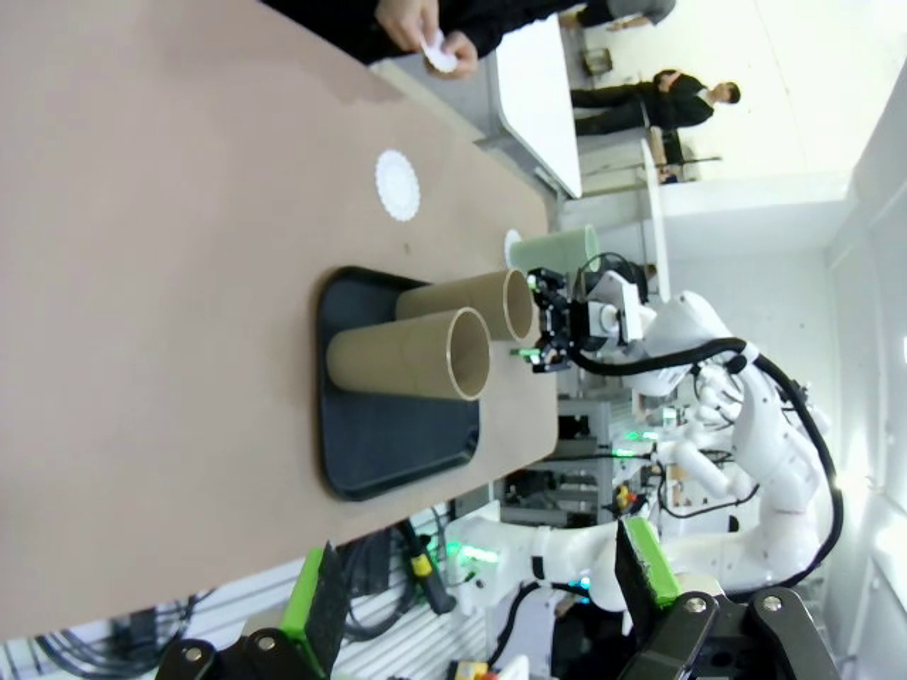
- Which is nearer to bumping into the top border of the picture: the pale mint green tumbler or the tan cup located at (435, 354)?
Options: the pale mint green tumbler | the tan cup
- the pale mint green tumbler
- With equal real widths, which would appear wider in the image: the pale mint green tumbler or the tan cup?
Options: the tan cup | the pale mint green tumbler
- the tan cup
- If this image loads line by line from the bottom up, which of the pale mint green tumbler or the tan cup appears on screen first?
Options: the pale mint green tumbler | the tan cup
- the tan cup
